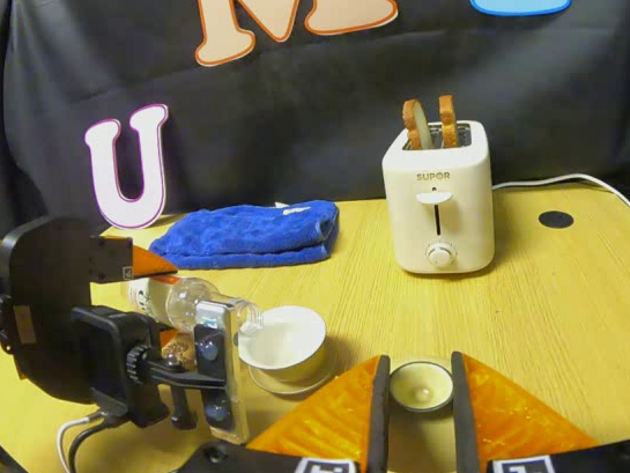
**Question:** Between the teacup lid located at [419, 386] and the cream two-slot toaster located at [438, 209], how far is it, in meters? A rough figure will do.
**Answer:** About 0.29 meters

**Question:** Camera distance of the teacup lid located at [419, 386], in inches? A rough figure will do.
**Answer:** About 5 inches

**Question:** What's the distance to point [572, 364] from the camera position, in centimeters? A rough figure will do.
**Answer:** About 25 centimeters

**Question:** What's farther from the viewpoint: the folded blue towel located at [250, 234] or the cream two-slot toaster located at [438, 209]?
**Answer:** The folded blue towel

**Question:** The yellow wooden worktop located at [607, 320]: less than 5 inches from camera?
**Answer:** No

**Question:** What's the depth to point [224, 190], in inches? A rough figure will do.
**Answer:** About 34 inches

